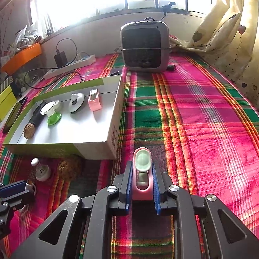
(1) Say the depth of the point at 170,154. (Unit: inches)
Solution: Its depth is about 5.2 inches.
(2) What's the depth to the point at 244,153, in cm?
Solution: Its depth is about 10.8 centimeters.
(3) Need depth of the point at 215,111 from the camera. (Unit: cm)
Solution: Approximately 16.6 centimeters.
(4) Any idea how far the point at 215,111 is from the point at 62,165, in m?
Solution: That's roughly 0.228 meters.
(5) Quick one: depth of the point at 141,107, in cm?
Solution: About 19.3 centimeters from the camera.
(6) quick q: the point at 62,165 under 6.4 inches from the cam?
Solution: yes
